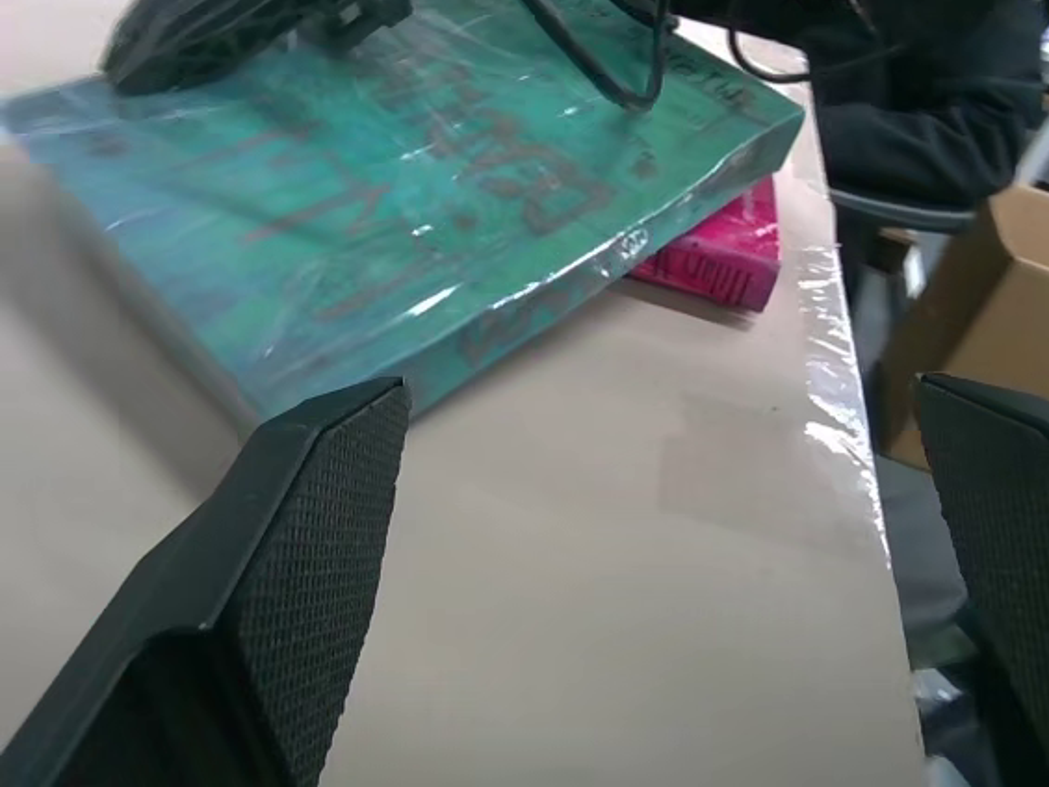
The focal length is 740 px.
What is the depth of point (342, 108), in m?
0.26
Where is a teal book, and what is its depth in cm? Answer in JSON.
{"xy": [323, 221], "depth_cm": 21.8}
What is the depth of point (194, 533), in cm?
6.3
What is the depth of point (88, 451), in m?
0.18
